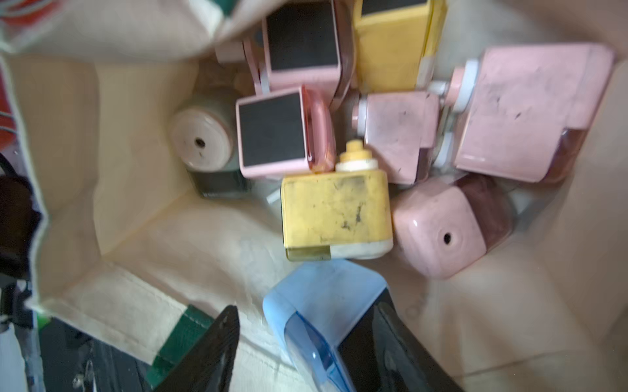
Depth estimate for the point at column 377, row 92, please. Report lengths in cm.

Close to 19.3 cm.

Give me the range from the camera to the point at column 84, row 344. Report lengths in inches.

Looks like 10.0 in.

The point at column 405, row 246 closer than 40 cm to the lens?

Yes

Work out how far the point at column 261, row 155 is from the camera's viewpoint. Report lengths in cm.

15.2 cm or so.

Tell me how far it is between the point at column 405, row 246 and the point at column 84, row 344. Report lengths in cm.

Looks like 36.6 cm.

